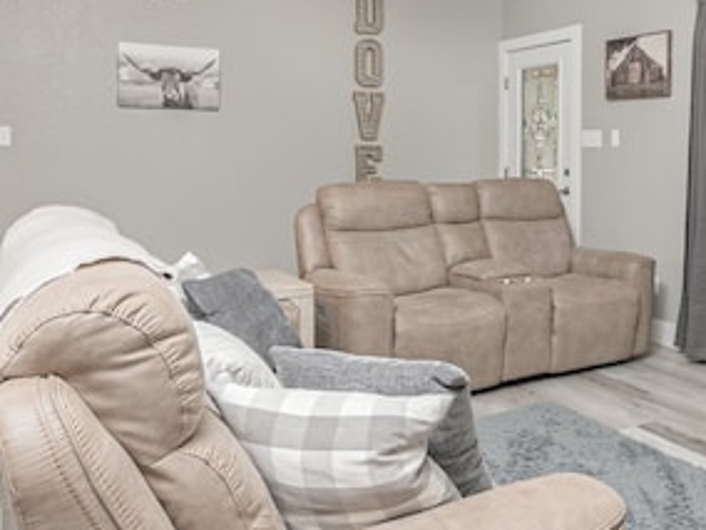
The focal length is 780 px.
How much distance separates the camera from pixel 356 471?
129 centimetres

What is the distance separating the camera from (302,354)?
1.64 m

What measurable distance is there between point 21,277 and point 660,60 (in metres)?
3.88

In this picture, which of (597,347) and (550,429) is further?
(597,347)

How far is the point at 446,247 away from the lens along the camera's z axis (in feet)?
15.0

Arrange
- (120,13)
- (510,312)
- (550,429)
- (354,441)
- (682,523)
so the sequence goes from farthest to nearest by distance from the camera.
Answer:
(120,13) → (510,312) → (550,429) → (682,523) → (354,441)

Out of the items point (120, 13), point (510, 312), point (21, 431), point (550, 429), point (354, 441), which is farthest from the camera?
point (120, 13)

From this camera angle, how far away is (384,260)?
4339 mm

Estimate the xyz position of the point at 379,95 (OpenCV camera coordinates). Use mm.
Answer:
(202, -1241, 5725)

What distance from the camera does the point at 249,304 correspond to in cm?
239

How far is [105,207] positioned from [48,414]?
14.1 feet

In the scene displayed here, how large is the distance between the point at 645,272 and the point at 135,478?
142 inches

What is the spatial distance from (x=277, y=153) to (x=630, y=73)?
2.44 m

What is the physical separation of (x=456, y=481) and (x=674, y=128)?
3.58 m

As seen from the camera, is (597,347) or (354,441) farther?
(597,347)

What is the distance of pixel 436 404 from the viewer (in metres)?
1.29

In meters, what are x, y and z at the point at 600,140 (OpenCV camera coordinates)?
(1.65, -0.83, 5.01)

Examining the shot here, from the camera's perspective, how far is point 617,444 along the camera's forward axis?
307cm

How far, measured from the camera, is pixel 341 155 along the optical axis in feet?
18.6

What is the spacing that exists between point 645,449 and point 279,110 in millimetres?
3479

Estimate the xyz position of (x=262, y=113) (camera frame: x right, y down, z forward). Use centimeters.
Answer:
(-58, -104, 547)

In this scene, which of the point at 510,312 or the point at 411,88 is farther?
the point at 411,88

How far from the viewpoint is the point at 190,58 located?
207 inches
